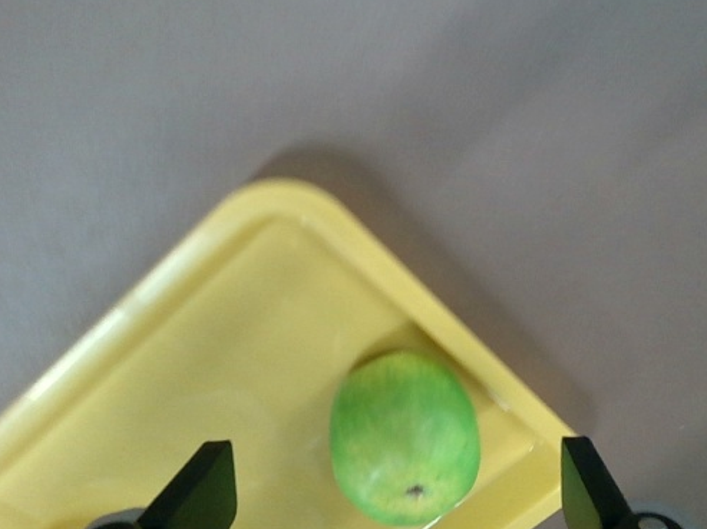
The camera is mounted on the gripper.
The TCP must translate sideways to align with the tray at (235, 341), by 3.7 inches to the left.
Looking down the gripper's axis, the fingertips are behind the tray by 5.1 inches.
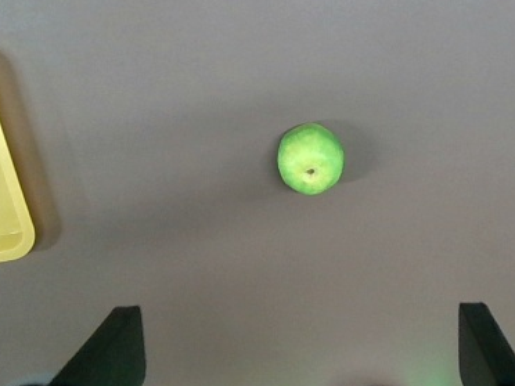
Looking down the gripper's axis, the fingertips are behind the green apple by 17.0 inches.
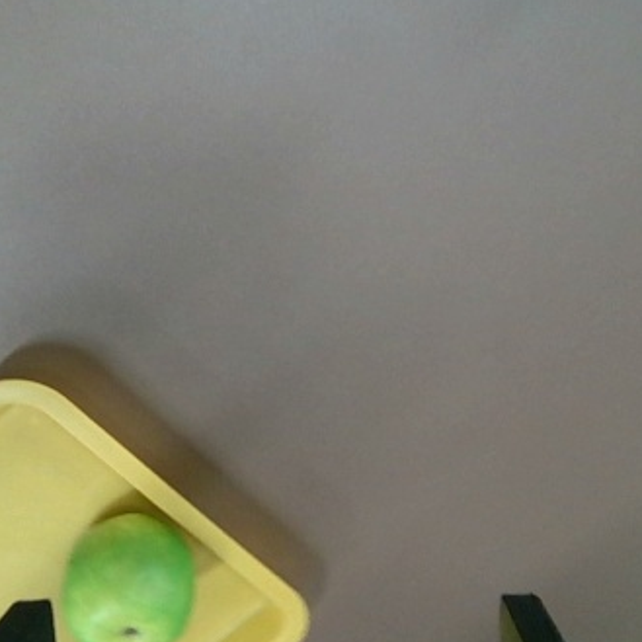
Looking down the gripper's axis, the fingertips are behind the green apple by 10.0 inches.
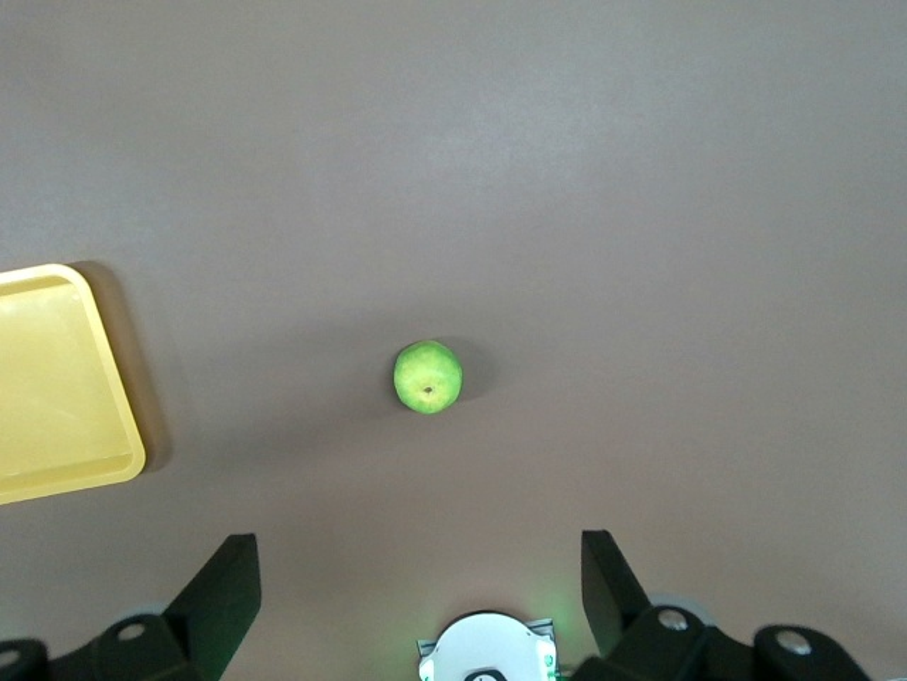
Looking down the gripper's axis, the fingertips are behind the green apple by 16.9 inches.
